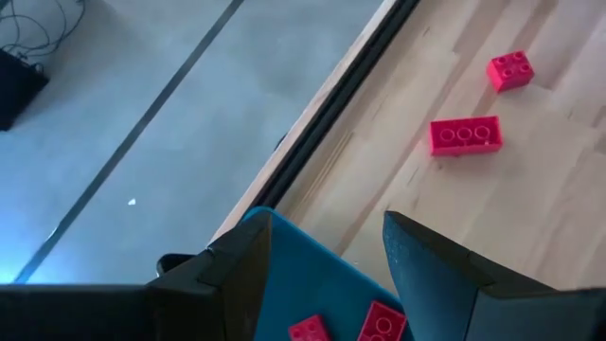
(1) Check the distance from my fingertips to the small red block @ x=310, y=325.
Solution: 233 mm
